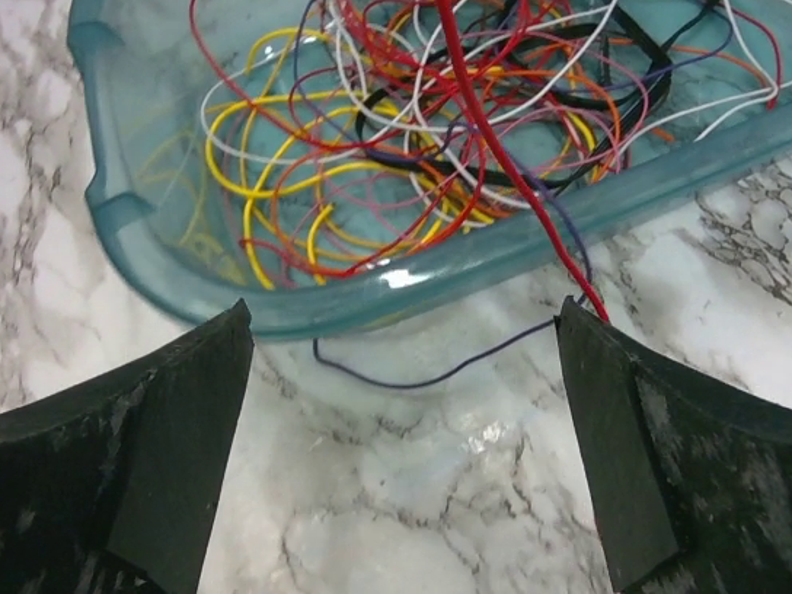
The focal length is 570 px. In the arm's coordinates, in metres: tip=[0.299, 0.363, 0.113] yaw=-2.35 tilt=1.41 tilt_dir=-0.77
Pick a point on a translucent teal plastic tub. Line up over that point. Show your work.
Translucent teal plastic tub: at (155, 201)
Going straight down, the gripper lands at: (428, 419)
Gap right in the image ≈ -0.094 m
Gap up in the image ≈ 0.061 m
Image right, in the arm's axes = (cos(yaw), sin(yaw)) = (cos(-2.35), sin(-2.35)) = (-0.703, -0.711)
Image up, in the arm's axes = (-sin(yaw), cos(yaw)) = (0.711, -0.703)
Move = gap right * image right + gap up * image up = -0.094 * (-0.703, -0.711) + 0.061 * (0.711, -0.703) = (0.109, 0.024) m
Target = tip + move = (0.299, 0.363) + (0.109, 0.024) = (0.408, 0.387) m
Length of the move = sqrt(0.109^2 + 0.024^2) = 0.112 m
Already lined up (within 0.02 m)? 0.112 >= 0.02, so no
